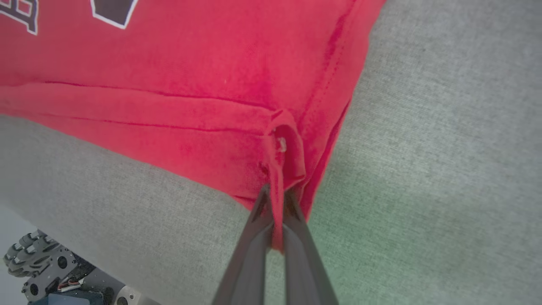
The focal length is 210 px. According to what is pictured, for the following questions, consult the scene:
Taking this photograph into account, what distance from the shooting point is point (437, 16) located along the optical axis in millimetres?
106

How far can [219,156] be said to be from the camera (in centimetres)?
11.9

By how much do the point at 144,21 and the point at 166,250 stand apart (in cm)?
14.8

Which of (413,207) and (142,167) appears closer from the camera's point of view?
(413,207)

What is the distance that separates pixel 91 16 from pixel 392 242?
232mm

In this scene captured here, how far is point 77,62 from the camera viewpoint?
0.440 feet

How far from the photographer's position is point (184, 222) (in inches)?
5.31

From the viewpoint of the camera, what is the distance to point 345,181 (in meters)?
0.114

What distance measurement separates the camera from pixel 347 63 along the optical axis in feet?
0.340

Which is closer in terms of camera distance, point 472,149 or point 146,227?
point 472,149

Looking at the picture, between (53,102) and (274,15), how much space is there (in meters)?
0.156

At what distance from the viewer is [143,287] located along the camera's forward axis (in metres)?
0.147

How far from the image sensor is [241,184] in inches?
4.67

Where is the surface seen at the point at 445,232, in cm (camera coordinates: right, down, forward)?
(9.2, 4.2, 10.7)

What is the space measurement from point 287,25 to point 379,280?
147 millimetres

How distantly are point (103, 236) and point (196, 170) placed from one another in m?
0.097

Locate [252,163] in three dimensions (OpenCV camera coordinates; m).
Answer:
(-0.010, 0.006, 0.116)

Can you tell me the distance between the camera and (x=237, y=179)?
11.9 centimetres

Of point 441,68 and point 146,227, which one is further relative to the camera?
point 146,227

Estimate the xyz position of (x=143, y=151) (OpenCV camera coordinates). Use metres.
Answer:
(-0.080, 0.000, 0.130)

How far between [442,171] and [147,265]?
0.192 m
